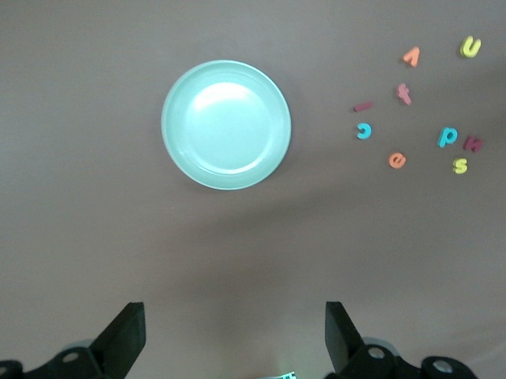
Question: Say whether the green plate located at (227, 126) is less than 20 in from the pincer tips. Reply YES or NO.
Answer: YES

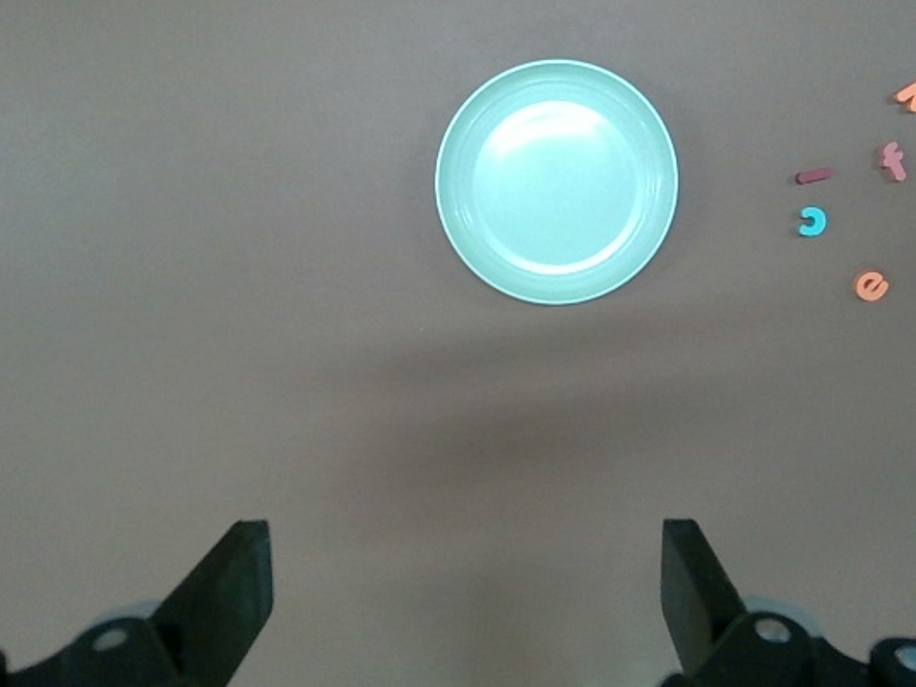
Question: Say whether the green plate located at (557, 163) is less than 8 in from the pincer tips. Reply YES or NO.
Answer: NO

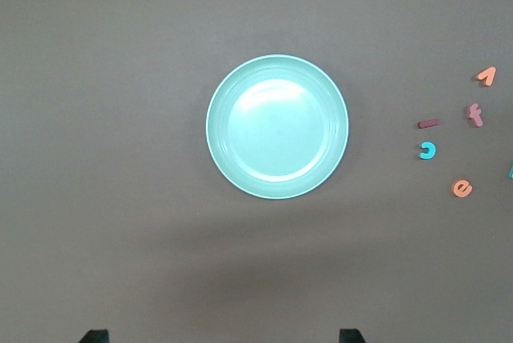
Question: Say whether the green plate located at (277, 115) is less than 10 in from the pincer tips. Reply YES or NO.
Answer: NO

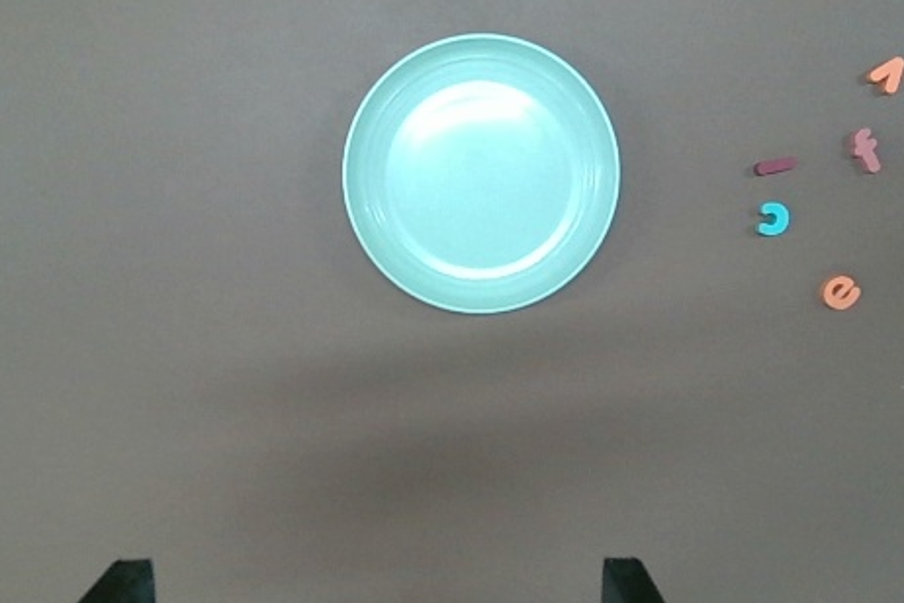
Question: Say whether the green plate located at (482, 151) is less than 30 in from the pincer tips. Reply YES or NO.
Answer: YES

